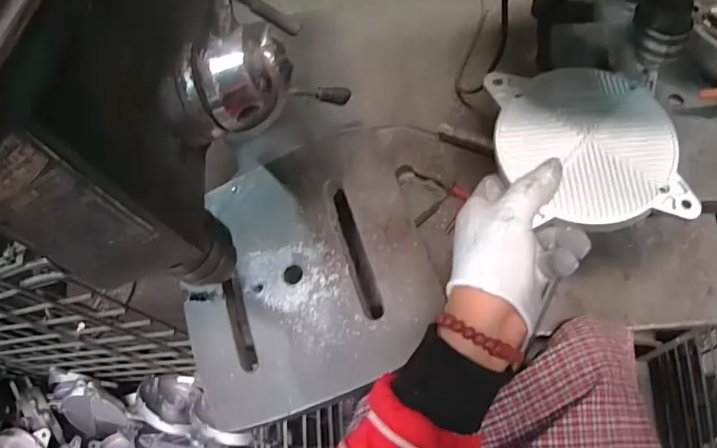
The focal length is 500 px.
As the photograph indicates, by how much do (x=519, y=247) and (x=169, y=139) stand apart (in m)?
0.225

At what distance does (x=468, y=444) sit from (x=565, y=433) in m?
0.236

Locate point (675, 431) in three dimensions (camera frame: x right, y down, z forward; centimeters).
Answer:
(61.8, 41.3, 77.3)

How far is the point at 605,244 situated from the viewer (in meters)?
0.642

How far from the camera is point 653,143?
1.046 feet

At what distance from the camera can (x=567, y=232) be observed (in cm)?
31.2

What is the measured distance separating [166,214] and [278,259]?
215 mm

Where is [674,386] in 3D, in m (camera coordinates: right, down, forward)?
(0.616, 0.319, 0.794)

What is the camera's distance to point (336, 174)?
511 millimetres

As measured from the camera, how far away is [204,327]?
481 millimetres

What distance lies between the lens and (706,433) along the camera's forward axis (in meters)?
0.663

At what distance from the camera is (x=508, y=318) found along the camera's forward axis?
293 millimetres

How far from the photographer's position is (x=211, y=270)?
1.246 feet

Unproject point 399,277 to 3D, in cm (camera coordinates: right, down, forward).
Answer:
(3.6, 4.8, 44.0)

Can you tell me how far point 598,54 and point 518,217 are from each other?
211 mm

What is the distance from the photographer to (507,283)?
0.289 m

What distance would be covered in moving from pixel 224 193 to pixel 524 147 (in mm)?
340

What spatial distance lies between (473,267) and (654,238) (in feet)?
1.614
